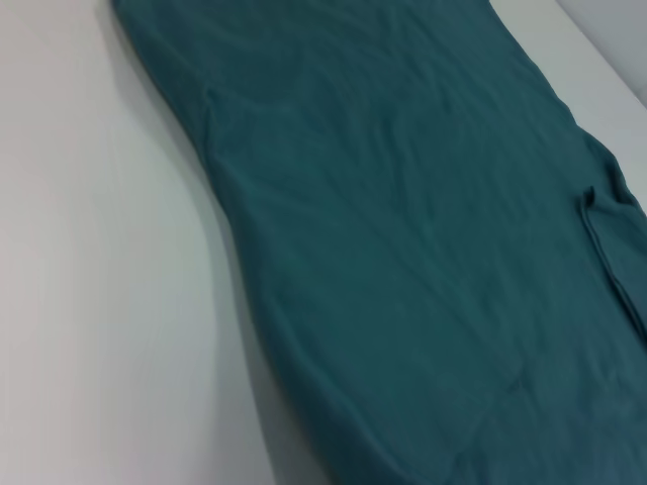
The camera's distance to the surface at (564, 73) comes out to 81 cm.
The estimated depth of the surface at (546, 409) from the camera is 32 cm.
The camera sees the shirt seen at (405, 252) at a depth of 34 cm.
As the crow flies, the shirt seen at (405, 252) to the surface at (101, 162) is 16 cm.
The segment joining the surface at (57, 261) and the surface at (564, 73) has a length of 76 cm.
From the lens, the surface at (57, 261) is about 22 cm away.
As for the surface at (26, 465) and the surface at (595, 46), the farther away is the surface at (595, 46).
The distance between the lens and the surface at (101, 162) is 26 cm.
